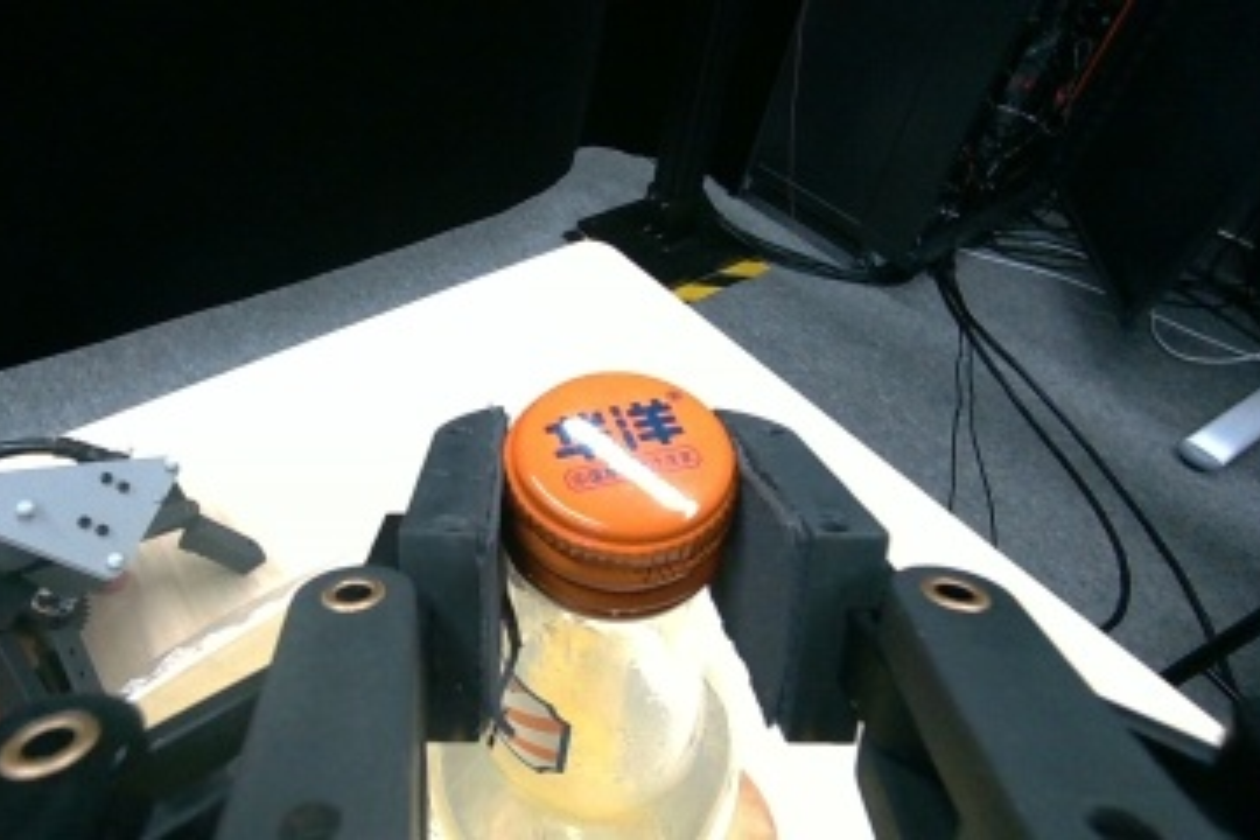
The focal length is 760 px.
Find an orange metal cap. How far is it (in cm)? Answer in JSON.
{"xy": [621, 463], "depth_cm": 8.7}
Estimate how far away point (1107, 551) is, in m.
1.236
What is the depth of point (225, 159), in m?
1.119
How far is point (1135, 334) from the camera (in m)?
1.625
